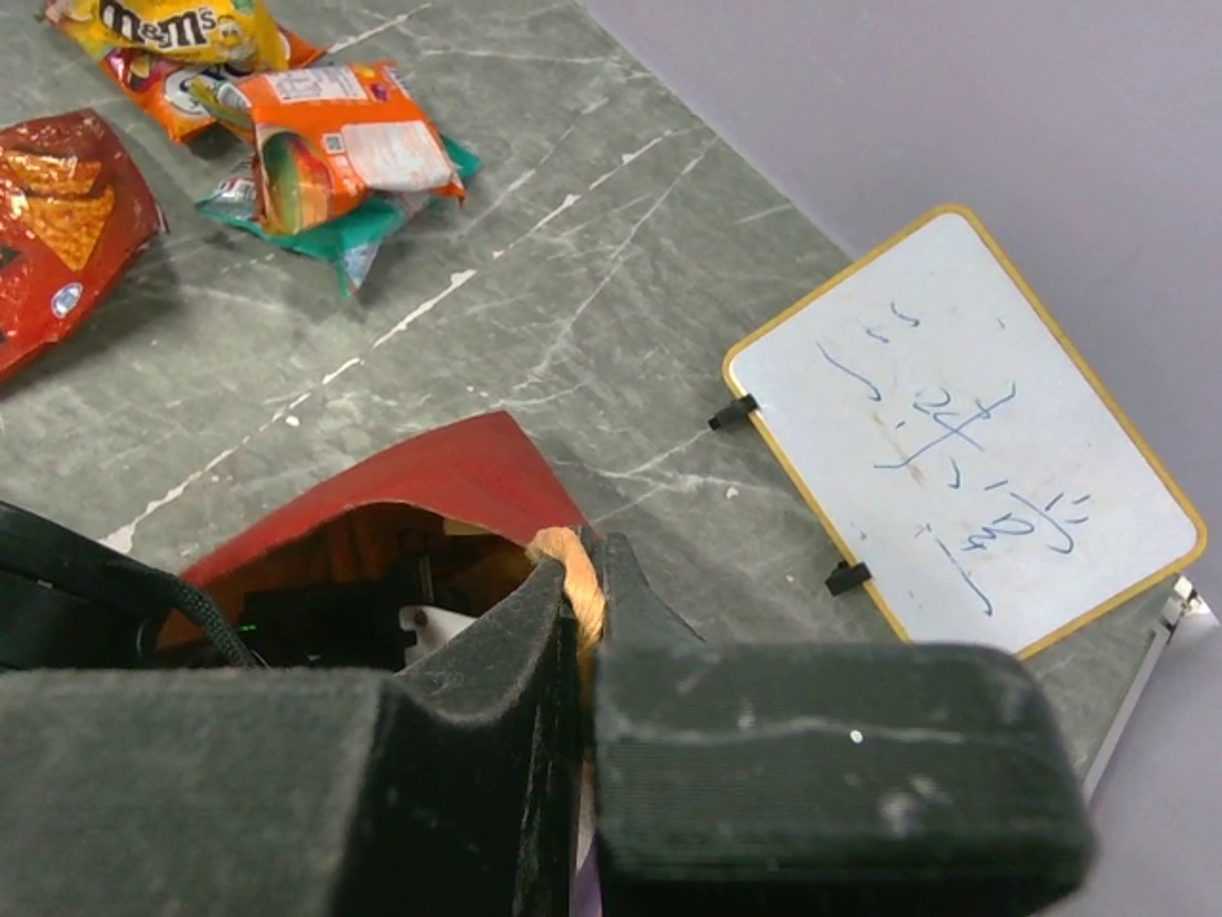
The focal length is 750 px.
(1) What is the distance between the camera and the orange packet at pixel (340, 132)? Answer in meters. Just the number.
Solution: 0.497
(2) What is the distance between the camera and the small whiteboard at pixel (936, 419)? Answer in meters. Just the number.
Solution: 0.535
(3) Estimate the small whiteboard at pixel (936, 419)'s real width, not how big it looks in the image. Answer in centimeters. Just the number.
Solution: 21.0
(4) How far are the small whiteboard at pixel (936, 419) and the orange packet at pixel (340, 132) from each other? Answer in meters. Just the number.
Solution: 0.455
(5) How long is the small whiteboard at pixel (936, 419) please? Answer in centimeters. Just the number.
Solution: 29.7
